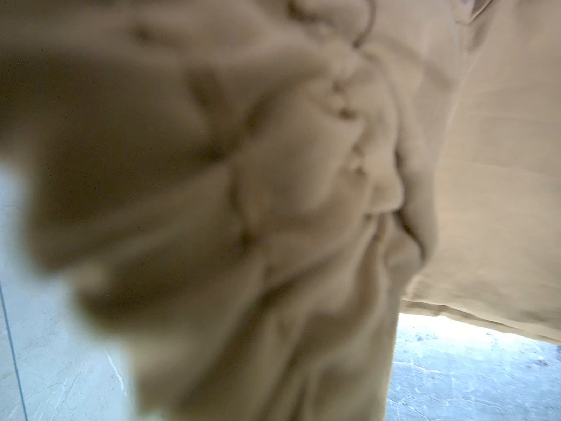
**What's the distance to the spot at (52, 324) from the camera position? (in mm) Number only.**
286

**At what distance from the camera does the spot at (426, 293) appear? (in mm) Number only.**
264

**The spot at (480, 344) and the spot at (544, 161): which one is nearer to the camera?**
spot at (544, 161)

